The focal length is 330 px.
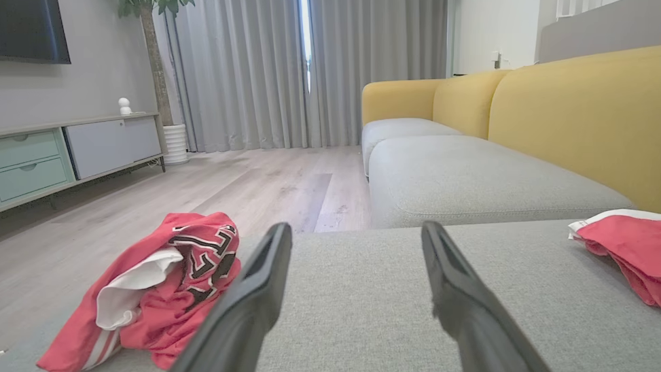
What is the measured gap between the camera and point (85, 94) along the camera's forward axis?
2554 millimetres

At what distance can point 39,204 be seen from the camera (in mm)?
2182

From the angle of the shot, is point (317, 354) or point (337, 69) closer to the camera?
point (317, 354)

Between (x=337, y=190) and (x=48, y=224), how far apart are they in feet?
5.213

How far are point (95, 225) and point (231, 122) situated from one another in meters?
2.309

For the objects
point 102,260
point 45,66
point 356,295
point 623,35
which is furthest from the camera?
point 45,66

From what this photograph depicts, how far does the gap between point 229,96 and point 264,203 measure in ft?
7.426

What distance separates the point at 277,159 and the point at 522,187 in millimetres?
2658

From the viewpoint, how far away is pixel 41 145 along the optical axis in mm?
1831

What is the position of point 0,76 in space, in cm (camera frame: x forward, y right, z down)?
(193.9, -185.7, -61.6)

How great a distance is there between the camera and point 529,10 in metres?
1.783

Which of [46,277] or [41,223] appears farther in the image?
[41,223]

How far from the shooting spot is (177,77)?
12.395ft

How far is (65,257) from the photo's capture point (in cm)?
141.5

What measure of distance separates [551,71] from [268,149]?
306.5 cm

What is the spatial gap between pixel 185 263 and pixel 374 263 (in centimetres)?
20.6

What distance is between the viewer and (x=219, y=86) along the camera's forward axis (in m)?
3.795

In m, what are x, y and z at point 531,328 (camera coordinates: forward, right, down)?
(0.263, 0.172, 0.122)

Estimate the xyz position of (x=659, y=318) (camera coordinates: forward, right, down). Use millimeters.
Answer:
(255, 289, 116)

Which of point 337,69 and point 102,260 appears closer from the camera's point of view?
point 102,260

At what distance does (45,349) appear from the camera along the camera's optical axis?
12.46 inches

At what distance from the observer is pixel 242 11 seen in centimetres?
359.8

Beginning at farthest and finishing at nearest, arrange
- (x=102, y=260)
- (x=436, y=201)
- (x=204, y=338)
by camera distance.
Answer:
(x=102, y=260), (x=436, y=201), (x=204, y=338)
